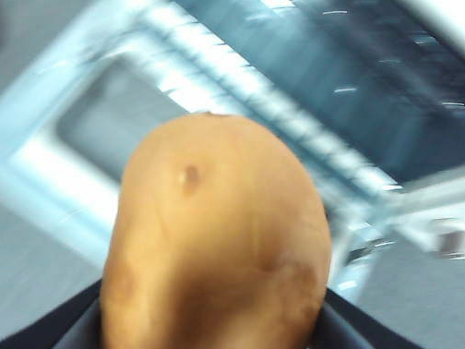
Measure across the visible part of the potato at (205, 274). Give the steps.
True size ~ 5.3 cm
Opposite edges: (107, 260), (324, 292)
Apparent size = sqrt((324 - 107)**2 + (292 - 260)**2) = 219 px
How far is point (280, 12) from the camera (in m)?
0.348
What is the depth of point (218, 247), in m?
0.086
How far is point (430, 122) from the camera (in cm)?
35.8
